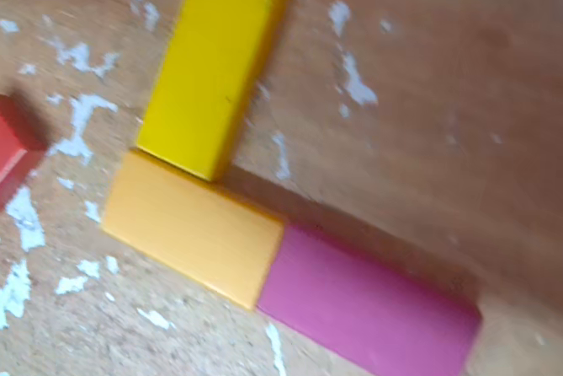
### Would taping a card over the right half of the image leave the pink block at x=388, y=321 mostly uncovered?
1: yes
2: no
2

### Stitching this image onto the left end of a panorama, would the pink block at x=388, y=321 sit nearer the stitch line than the far edge?
1: yes
2: no
1

